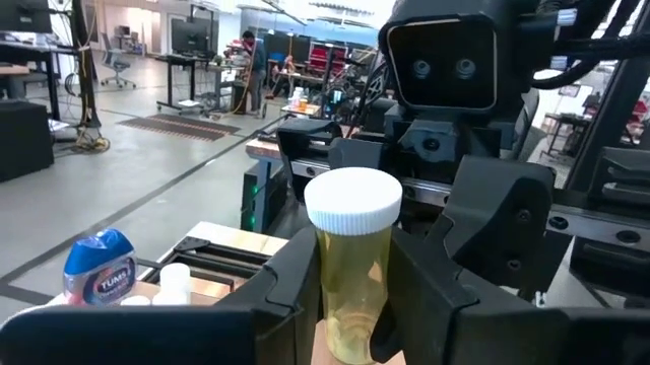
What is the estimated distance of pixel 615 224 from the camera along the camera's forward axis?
0.125 metres

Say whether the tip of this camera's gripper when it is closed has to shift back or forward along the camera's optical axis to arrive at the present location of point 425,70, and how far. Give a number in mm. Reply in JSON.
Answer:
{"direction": "forward", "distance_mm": 39}

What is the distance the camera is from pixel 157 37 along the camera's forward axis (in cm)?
494.3

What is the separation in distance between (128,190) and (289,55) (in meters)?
2.963

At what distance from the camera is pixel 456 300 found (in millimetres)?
62

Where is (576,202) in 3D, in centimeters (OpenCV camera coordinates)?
(10.8, 0.7, 14.1)

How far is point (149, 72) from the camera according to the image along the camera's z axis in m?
5.362

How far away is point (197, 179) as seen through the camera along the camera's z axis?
125.87 inches

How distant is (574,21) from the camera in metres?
0.133

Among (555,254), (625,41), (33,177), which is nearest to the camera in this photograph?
(625,41)

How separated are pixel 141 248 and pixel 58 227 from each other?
1.975 feet

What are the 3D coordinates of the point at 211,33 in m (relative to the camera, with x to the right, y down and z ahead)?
(-1.721, -2.260, 4.878)

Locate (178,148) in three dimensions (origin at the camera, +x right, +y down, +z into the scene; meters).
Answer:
(-1.779, -0.438, 3.919)

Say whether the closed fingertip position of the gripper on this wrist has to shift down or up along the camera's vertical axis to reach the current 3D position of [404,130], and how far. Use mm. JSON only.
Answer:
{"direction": "up", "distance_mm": 47}

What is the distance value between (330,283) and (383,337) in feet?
0.092

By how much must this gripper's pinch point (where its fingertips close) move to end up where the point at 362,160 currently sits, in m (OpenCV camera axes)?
(0.007, -0.031, 0.053)

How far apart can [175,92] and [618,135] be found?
19.145ft

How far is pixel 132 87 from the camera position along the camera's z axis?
5.291 m

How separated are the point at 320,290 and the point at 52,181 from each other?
11.202ft

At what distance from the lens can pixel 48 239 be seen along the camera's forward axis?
6.578 feet

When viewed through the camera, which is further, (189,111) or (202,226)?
(189,111)

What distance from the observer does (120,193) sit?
106.21 inches

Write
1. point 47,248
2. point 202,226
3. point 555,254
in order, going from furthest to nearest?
point 47,248 → point 202,226 → point 555,254

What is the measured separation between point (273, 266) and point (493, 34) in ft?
0.393

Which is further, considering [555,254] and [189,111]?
[189,111]

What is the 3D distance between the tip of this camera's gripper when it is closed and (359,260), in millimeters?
17
